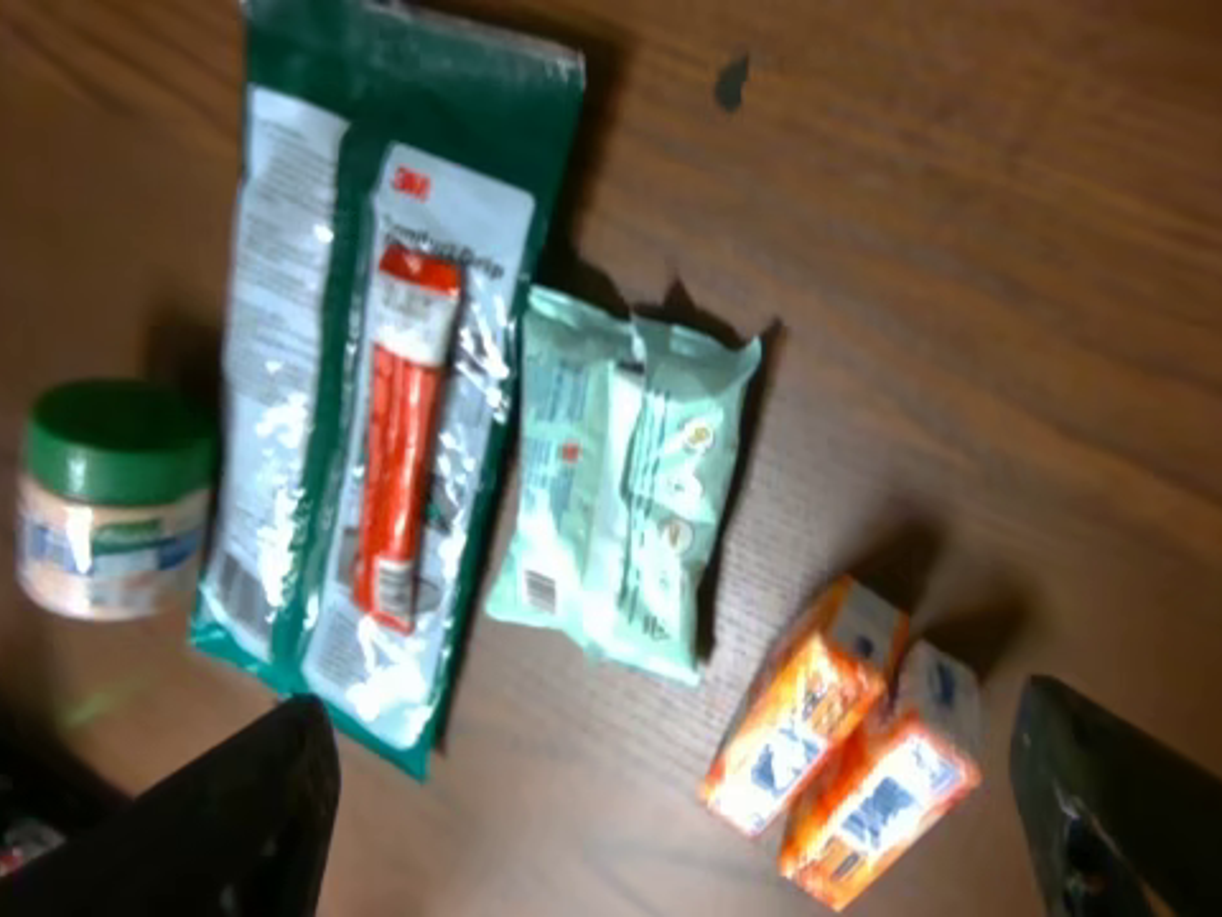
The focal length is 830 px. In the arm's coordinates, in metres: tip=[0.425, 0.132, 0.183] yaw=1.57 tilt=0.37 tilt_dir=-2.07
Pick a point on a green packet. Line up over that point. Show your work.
Green packet: pixel (632, 383)
Spot straight below the gripper: (849, 424)
Error right in the image ≈ -0.065 m
Error up in the image ≈ 0.013 m
Image right, in the arm's axes = (cos(yaw), sin(yaw)) = (cos(1.57), sin(1.57)) = (0.001, 1.000)
Image up, in the arm's axes = (-sin(yaw), cos(yaw)) = (-1.000, 0.001)
Move = error right * image right + error up * image up = -0.065 * (0.001, 1.000) + 0.013 * (-1.000, 0.001) = (-0.013, -0.065) m
New position = tip + move = (0.425, 0.132) + (-0.013, -0.065) = (0.412, 0.067) m
Distance to move = sqrt((-0.013)^2 + (-0.065)^2) = 0.066 m
Lined up already (within 0.02 m)? 0.066 >= 0.02, so no
